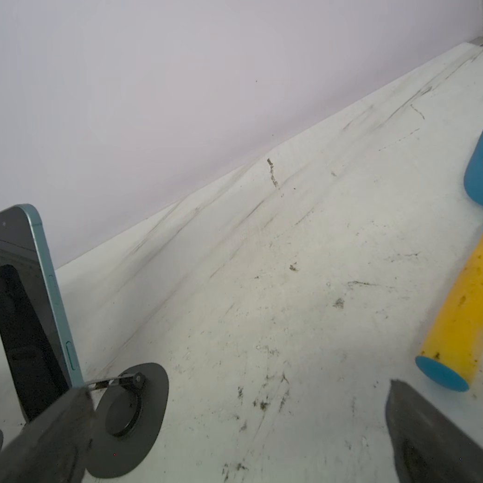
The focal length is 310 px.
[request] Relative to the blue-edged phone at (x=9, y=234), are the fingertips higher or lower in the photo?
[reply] lower
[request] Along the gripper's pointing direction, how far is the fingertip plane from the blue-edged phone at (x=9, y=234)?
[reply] 0.116 m
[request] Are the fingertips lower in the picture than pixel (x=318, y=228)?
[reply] yes
